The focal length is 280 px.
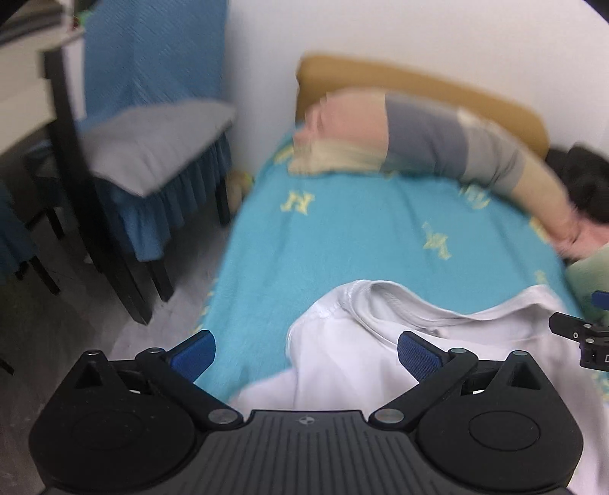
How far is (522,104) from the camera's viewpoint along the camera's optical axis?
0.596 m

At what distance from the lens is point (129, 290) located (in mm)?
580

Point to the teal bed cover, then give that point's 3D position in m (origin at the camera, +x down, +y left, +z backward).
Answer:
[343,236], at (-0.026, -0.036, -0.274)

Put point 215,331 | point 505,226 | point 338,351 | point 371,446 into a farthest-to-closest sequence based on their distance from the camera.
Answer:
1. point 505,226
2. point 215,331
3. point 338,351
4. point 371,446

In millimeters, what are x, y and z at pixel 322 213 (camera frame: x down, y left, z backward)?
(-53, -17, -297)

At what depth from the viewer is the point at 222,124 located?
0.570 m

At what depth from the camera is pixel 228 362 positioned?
0.177m

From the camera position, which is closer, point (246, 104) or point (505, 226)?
point (505, 226)

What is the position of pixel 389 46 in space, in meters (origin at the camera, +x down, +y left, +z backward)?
(-0.627, -0.239, -0.617)

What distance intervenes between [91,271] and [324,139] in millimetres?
807

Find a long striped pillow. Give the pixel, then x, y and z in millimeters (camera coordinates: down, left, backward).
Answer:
(419, 141), at (-191, -176, -390)

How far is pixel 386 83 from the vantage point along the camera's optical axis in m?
0.561

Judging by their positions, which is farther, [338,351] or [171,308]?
[171,308]

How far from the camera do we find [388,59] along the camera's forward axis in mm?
645

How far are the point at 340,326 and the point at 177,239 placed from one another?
797mm

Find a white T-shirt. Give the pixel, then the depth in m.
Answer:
(385, 343), 0.172 m

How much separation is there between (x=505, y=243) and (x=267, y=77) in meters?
0.818

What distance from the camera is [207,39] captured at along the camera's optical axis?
0.513m

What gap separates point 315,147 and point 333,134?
3.5 centimetres

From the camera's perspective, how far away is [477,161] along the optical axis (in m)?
0.386
